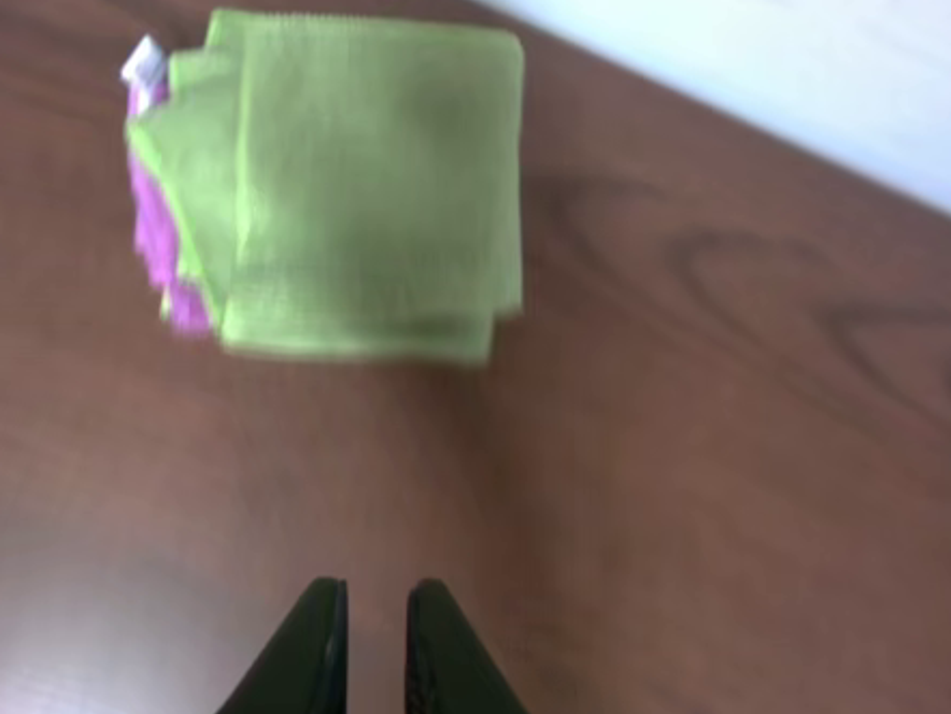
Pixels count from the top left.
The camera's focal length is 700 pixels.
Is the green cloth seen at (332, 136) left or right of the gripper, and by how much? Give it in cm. Estimate: 1.7cm left.
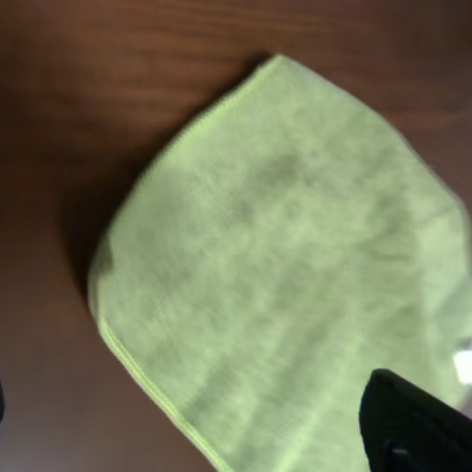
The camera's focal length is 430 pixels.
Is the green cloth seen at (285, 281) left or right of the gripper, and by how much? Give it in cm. Estimate: 6.0cm right.
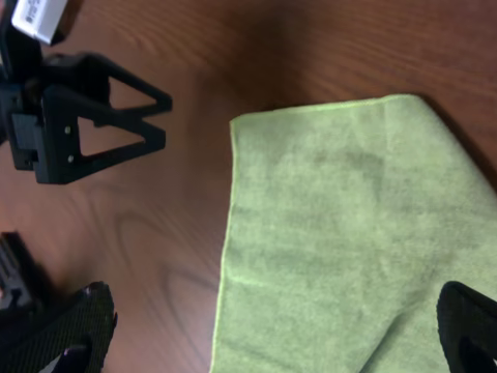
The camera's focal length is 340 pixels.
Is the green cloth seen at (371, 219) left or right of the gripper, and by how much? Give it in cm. Estimate: 8.1cm right.
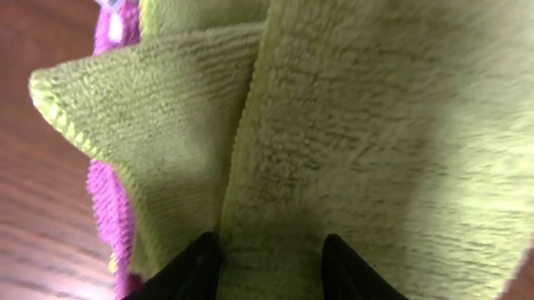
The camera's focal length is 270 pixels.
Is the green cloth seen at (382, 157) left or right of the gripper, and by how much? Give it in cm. Estimate: 4.1cm right.
